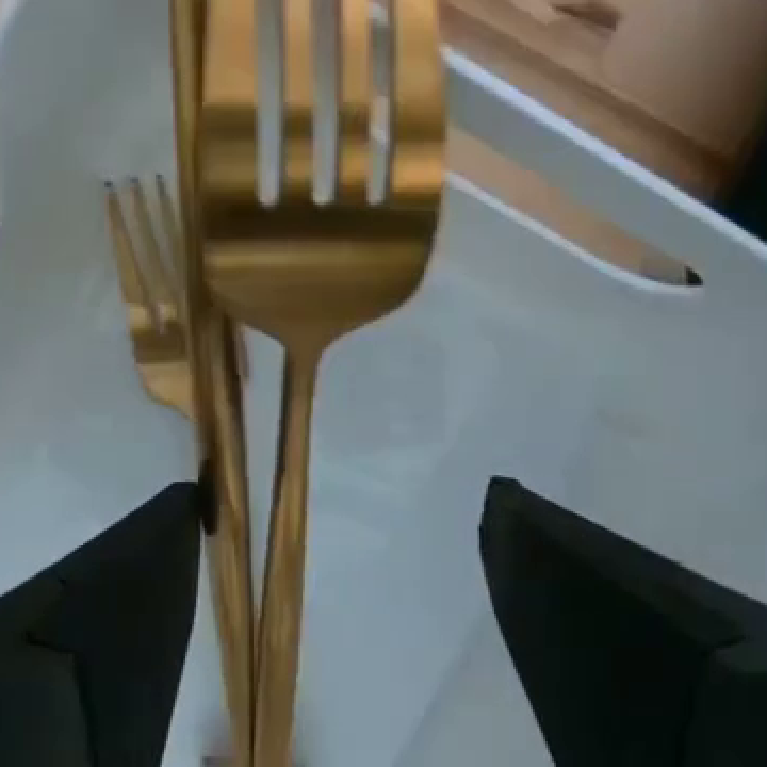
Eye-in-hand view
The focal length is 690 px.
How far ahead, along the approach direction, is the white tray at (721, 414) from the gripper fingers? 61 mm
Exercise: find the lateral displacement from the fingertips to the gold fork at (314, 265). 7 mm left
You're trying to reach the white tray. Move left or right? right
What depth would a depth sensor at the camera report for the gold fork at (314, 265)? 82 mm
